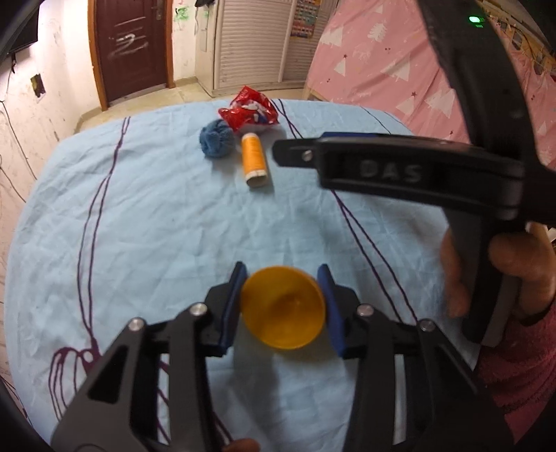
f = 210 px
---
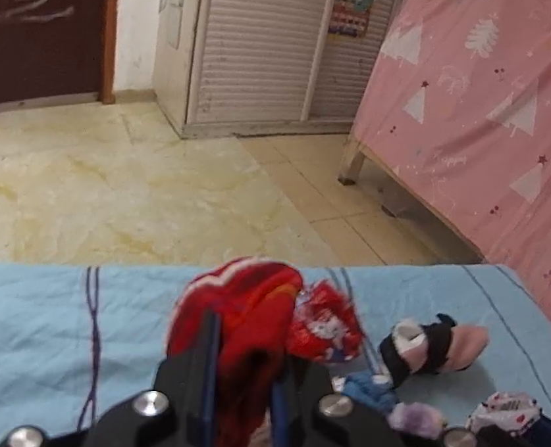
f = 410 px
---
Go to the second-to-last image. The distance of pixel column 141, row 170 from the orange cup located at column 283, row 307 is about 16.6 cm.
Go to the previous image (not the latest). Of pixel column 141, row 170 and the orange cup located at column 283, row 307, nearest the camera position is the orange cup located at column 283, row 307.
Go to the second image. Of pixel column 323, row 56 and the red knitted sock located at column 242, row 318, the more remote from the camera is pixel column 323, row 56.
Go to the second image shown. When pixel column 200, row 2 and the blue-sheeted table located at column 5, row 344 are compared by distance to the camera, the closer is the blue-sheeted table located at column 5, row 344.
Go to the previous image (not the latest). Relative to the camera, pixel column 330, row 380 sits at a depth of 9.4 cm.
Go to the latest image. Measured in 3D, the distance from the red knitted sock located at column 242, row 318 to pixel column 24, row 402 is 19.2 cm.
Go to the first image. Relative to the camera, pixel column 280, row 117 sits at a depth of 24.3 cm.
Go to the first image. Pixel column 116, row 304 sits 9.6 cm from the camera.
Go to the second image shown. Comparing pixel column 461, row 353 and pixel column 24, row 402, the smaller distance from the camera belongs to pixel column 24, row 402.
